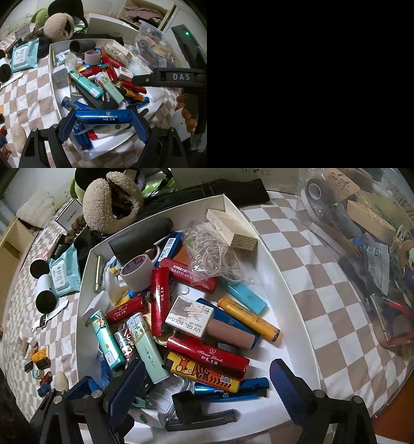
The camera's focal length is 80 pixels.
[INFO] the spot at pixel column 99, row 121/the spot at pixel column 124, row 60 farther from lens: the spot at pixel column 124, row 60
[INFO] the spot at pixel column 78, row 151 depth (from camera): 7.8 cm
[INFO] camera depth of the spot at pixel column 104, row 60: 20.6 cm
